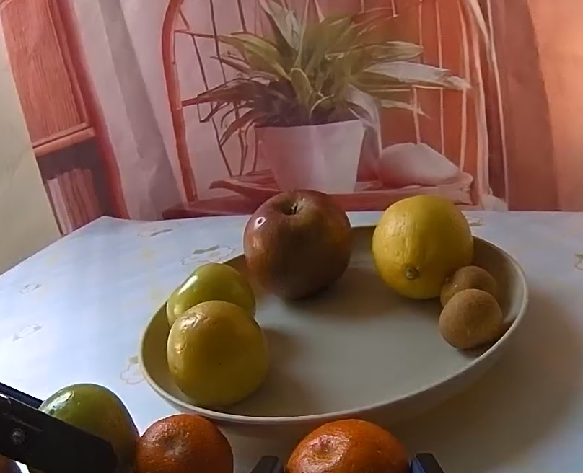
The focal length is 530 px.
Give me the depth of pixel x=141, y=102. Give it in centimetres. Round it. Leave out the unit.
70
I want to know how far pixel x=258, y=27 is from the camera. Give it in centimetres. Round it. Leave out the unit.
59
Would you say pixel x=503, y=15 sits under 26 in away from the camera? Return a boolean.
True
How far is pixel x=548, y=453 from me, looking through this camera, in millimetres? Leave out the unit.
167
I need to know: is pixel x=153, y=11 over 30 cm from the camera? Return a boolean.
True
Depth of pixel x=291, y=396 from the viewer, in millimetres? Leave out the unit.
232
